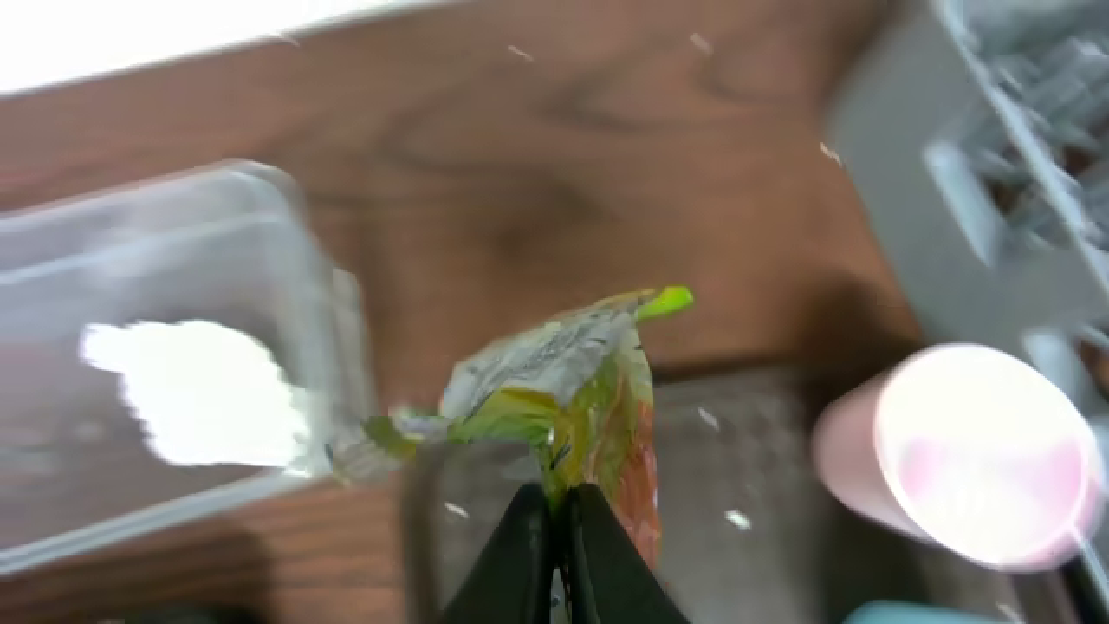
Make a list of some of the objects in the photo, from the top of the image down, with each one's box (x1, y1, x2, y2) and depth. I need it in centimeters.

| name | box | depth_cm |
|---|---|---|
| gray metal rack | [828, 0, 1109, 428] | 24.9 |
| clear plastic container | [0, 163, 369, 574] | 27.9 |
| pink cup | [813, 343, 1104, 572] | 20.6 |
| gray tray | [404, 371, 1024, 624] | 27.5 |

